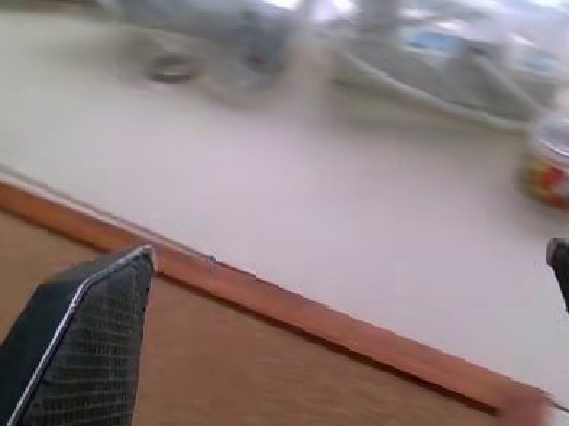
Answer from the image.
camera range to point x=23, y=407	2.2 inches
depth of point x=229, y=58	16.9 inches
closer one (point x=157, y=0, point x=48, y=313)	point x=48, y=313
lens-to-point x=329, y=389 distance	9.5 inches
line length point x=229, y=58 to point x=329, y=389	10.8 inches
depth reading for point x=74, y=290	2.9 inches
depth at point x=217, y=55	17.0 inches
